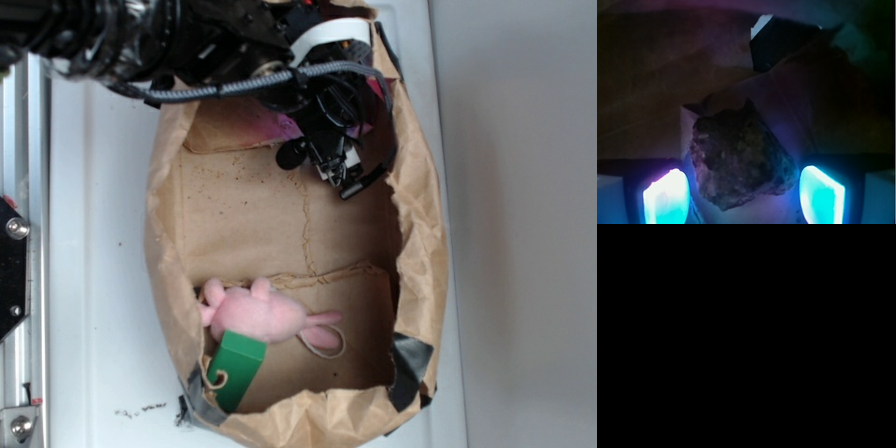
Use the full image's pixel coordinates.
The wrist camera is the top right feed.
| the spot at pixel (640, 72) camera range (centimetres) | 9.0 |
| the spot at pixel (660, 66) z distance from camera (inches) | 3.6 |
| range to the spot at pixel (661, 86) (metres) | 0.091 |
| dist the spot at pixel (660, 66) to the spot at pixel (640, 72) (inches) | 0.5 |
